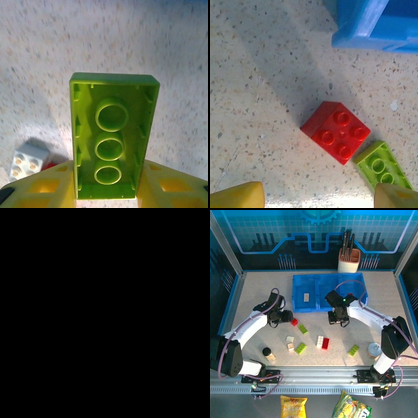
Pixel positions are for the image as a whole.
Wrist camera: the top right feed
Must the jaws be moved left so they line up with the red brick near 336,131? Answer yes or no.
no

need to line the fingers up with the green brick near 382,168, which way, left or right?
right

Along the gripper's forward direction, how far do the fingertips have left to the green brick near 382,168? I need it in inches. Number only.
3.2

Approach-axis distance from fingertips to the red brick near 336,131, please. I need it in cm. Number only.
6.0

